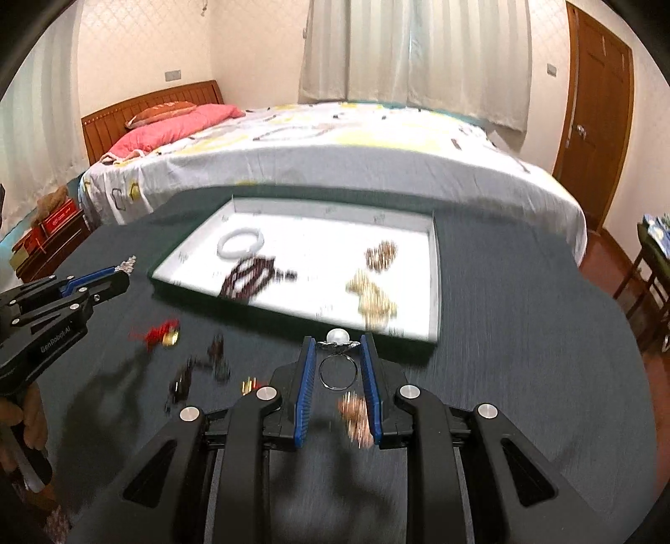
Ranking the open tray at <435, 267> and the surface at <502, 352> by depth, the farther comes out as the open tray at <435, 267>.
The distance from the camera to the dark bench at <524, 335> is 21.9 cm.
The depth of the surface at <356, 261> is 30.7 cm.
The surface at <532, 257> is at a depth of 32.9 cm.
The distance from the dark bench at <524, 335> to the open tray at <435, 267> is 12.9 cm.
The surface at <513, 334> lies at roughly 22.2 cm from the camera.
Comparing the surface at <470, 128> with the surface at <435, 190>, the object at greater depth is the surface at <470, 128>.
